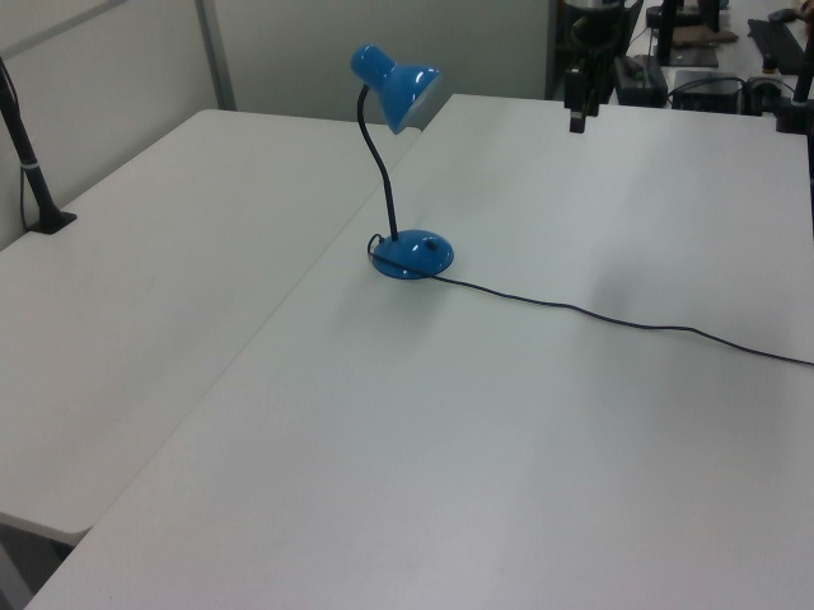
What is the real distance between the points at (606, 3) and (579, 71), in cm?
9.1
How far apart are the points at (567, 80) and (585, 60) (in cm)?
3.8
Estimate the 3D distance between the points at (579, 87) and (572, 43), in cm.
6.1
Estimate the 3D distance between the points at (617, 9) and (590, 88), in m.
0.107
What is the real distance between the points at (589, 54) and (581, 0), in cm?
7.4
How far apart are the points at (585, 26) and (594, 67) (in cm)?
6.5
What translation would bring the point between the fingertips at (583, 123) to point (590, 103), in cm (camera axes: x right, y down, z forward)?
1.4, -3.3, 0.9
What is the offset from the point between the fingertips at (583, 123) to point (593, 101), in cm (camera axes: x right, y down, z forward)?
1.6, -3.6, 0.5
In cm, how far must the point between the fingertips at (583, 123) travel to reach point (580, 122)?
4.2
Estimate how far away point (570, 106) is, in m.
1.090
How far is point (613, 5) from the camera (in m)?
1.017
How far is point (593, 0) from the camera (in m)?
1.012
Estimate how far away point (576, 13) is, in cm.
105.1
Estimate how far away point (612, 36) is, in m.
1.052
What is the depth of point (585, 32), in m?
1.045
